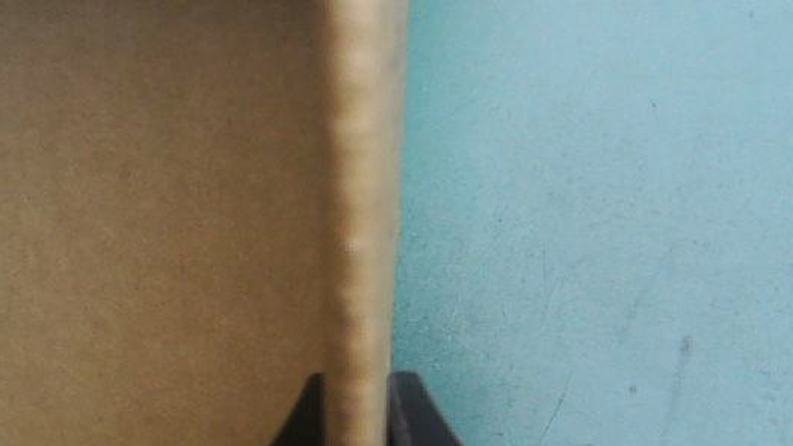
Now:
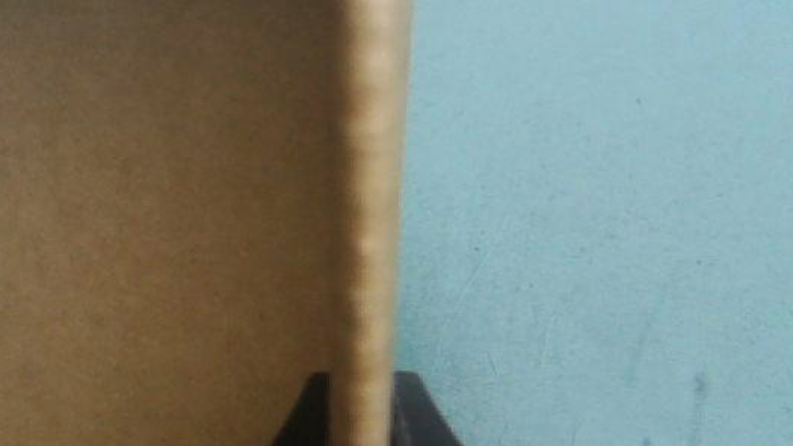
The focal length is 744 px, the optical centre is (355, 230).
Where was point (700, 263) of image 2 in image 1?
[696, 243]
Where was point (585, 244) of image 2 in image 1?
[594, 221]
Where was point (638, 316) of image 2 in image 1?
[635, 284]
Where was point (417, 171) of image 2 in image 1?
[455, 154]
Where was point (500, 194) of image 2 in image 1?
[524, 176]
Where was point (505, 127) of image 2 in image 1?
[533, 121]
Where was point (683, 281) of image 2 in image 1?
[679, 258]
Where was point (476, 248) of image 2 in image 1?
[499, 219]
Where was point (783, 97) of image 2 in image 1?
[787, 105]
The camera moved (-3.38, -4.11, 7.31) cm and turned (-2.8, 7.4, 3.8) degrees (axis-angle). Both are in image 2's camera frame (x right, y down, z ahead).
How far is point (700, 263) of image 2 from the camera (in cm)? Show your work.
Same point in image 1: (696, 243)
Lens distortion: small
With the camera's turn undone = (696, 243) rotated by (2.8, -7.4, -3.8) degrees = (585, 188)
Parallax in x = 585 - 700 = -115 px
Pixels from centre = 585 - 355 = 230 px
Depth = (focal length * move right - pixels from centre * move ahead) / parallax = (744 * (-3.38) - 230 * 7.31) / (-115) = (-2514.72 - 1681.3) / (-115) = -4196.02 / (-115) = 36.5 cm
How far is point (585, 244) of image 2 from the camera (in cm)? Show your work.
Same point in image 1: (594, 221)
Lens distortion: small
With the camera's turn undone = (594, 221) rotated by (2.8, -7.4, -3.8) degrees = (490, 173)
Parallax in x = 490 - 585 = -95 px
Pixels from centre = 490 - 355 = 135 px
Depth = (focal length * move right - pixels from centre * move ahead) / parallax = (744 * (-3.38) - 135 * 7.31) / (-95) = (-2514.72 - 986.85) / (-95) = -3501.57 / (-95) = 36.9 cm
